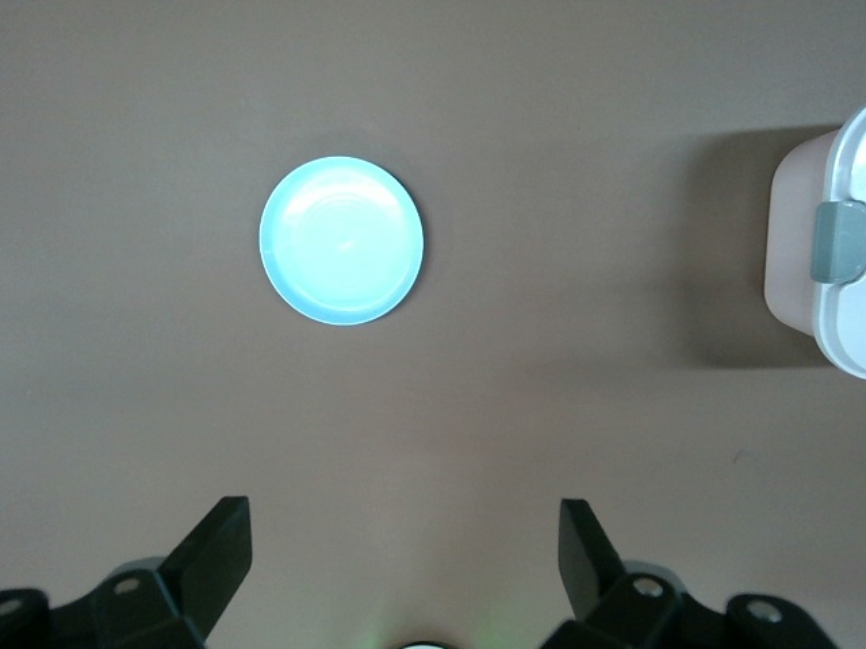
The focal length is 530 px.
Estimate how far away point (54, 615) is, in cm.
10.3
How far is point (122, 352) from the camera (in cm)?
64.7
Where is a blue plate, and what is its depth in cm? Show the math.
Location: (341, 237)
Edges: (341, 157), (341, 325)
Apparent size = 325 - 157 = 168 px
Real size ≈ 18.6 cm
Distance from the camera = focal length · real size / apparent size = 530 · 18.6 / 168 = 58.7 cm
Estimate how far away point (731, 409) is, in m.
0.605
